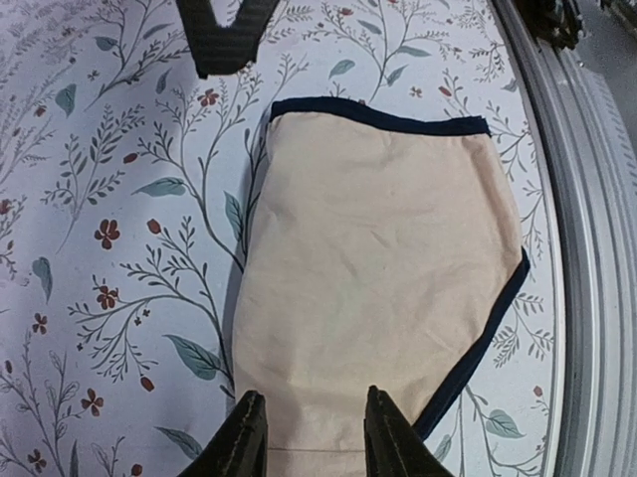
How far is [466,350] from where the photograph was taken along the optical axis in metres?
0.160

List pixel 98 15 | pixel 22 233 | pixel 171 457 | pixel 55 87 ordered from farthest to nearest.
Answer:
pixel 98 15
pixel 55 87
pixel 22 233
pixel 171 457

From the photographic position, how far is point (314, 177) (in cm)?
16.2

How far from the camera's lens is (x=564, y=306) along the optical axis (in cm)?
18.5

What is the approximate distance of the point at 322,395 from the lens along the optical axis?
0.463 ft

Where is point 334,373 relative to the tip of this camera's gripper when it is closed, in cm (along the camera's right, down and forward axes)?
(0.8, 1.2, 5.2)

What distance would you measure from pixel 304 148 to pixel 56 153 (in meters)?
0.167

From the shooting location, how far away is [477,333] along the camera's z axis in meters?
0.162

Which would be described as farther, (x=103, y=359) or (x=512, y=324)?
(x=512, y=324)

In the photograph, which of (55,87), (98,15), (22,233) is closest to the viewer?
(22,233)

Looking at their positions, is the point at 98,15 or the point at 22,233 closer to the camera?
the point at 22,233

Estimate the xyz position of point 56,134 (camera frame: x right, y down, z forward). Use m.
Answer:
(-0.179, -0.068, 0.180)

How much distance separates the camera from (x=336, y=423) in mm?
136

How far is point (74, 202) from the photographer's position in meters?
0.168

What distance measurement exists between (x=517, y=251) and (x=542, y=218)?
0.150 feet

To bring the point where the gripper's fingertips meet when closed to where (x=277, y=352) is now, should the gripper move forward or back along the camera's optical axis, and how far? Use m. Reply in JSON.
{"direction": "forward", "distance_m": 0.049}

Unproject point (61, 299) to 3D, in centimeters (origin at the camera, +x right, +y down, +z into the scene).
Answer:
(-14.2, 3.7, 15.0)

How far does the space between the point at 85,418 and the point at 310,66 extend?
25.9 cm

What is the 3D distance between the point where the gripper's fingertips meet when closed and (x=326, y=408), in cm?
5.2

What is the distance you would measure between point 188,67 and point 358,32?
0.438 feet

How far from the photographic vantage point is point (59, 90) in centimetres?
19.1

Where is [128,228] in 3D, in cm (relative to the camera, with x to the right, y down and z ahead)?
(-10.3, -0.3, 16.8)

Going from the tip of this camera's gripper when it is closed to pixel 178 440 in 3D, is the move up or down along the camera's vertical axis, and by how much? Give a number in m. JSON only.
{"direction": "down", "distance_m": 0.051}

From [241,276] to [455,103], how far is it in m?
0.190

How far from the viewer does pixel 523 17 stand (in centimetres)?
28.5

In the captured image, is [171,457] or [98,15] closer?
[171,457]

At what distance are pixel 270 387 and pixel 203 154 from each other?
0.131 metres
